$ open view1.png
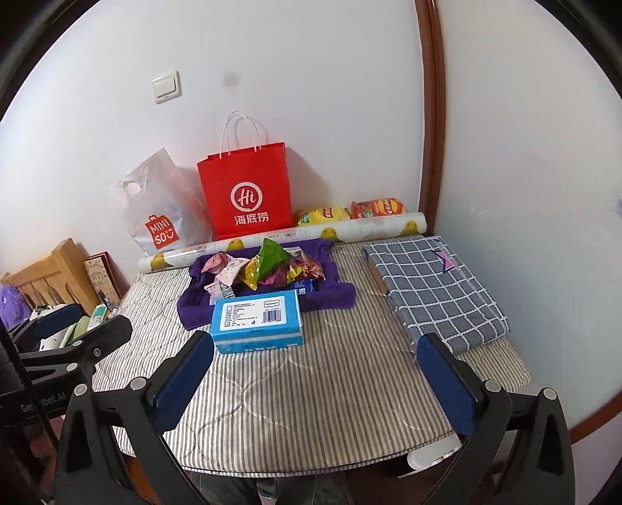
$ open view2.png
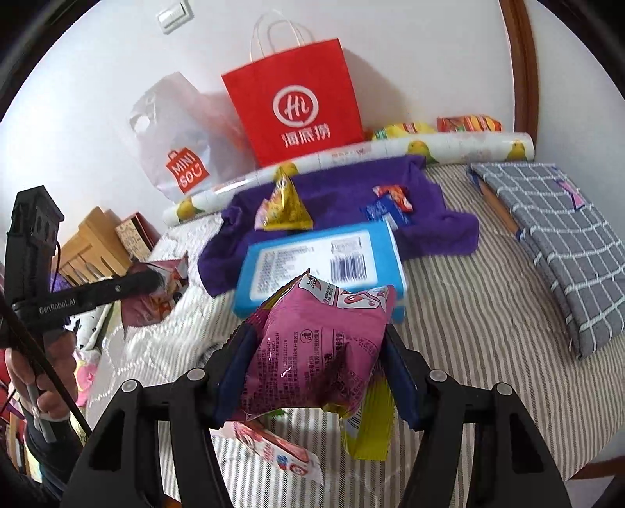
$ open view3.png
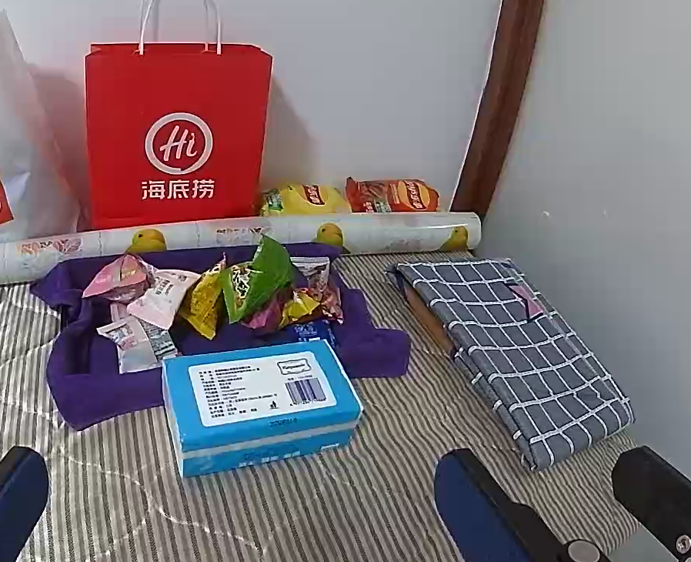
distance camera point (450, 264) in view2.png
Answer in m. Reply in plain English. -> The camera sees point (450, 264) in view2.png at a depth of 0.247 metres.
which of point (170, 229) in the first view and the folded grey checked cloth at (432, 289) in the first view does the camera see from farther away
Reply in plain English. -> Given point (170, 229) in the first view and the folded grey checked cloth at (432, 289) in the first view, the farther one from the lens is point (170, 229) in the first view.
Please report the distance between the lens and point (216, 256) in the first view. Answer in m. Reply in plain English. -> Point (216, 256) in the first view is at a depth of 0.526 metres.
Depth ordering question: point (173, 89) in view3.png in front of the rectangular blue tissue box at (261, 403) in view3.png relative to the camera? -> No.
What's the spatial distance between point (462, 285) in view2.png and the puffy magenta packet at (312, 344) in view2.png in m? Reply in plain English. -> Straight-line distance, point (462, 285) in view2.png to the puffy magenta packet at (312, 344) in view2.png: 0.206 metres.
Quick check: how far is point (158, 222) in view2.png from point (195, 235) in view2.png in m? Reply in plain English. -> The actual distance between point (158, 222) in view2.png and point (195, 235) in view2.png is close to 0.434 metres.
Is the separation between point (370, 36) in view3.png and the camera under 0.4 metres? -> No.
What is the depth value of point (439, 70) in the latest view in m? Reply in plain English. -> Point (439, 70) in the latest view appears at a camera distance of 0.778 metres.
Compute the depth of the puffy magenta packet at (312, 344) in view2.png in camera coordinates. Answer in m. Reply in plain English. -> The distance from the camera to the puffy magenta packet at (312, 344) in view2.png is 0.093 metres.
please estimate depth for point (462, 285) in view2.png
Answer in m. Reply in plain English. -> Point (462, 285) in view2.png is at a depth of 0.225 metres.
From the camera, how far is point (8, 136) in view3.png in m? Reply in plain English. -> Point (8, 136) in view3.png is at a depth of 0.408 metres.
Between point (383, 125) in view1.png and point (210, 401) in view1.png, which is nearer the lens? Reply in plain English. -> Between point (210, 401) in view1.png and point (383, 125) in view1.png, the one that comes first in depth is point (210, 401) in view1.png.
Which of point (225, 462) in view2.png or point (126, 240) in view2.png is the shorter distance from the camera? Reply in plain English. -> For point (225, 462) in view2.png versus point (126, 240) in view2.png, closer to the camera is point (225, 462) in view2.png.
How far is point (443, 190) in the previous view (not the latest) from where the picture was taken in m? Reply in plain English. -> Measured from the camera, point (443, 190) in the previous view (not the latest) is 0.344 metres away.
